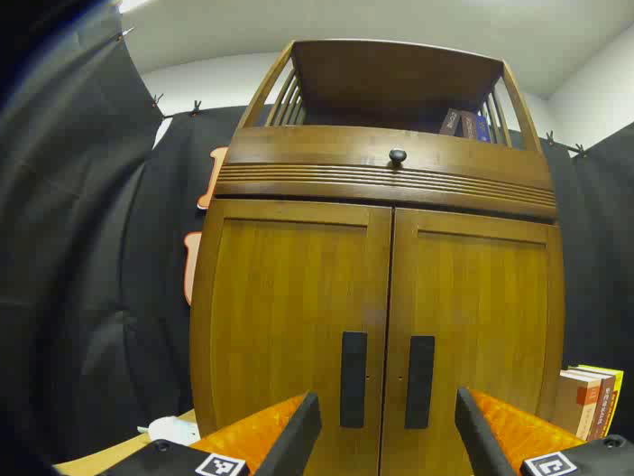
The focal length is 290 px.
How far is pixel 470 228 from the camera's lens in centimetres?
37.5

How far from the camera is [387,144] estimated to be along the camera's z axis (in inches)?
17.31

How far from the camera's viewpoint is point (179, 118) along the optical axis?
1.18m

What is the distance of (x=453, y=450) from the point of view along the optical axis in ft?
0.96

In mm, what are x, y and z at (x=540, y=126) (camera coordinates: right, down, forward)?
(1218, -797, 1184)

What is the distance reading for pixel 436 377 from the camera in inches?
13.05

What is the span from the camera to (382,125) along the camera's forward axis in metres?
0.88

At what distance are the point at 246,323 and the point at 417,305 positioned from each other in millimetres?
241

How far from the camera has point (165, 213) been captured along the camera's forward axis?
1040 mm

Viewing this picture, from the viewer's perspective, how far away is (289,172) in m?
0.45

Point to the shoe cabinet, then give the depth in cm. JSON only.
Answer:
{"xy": [380, 296], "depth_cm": 36.9}

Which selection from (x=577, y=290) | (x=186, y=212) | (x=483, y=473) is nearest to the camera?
(x=483, y=473)

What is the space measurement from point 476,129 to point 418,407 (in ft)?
2.48

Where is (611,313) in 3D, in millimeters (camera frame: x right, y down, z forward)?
(924, 258, 530)

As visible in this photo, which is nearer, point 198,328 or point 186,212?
point 198,328

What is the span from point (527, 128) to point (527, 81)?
146.9 cm

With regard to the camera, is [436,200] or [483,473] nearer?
[483,473]

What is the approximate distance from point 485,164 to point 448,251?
0.19m
